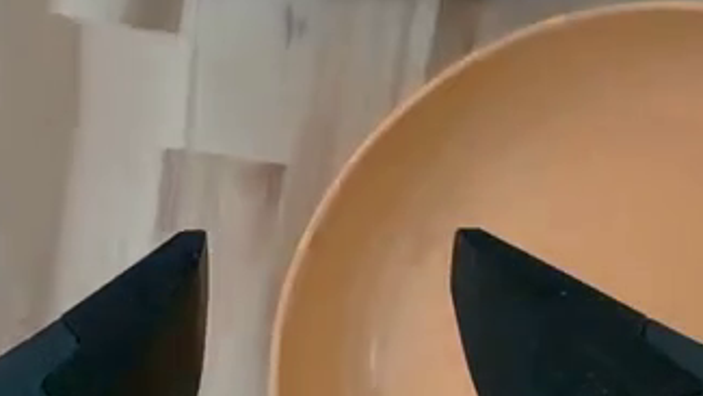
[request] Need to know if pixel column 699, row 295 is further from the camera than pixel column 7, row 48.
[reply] Yes
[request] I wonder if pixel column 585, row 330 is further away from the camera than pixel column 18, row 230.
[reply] No
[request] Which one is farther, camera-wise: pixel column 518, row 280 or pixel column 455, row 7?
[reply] Pixel column 455, row 7
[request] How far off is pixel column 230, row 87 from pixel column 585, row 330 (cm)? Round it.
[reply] 19 cm
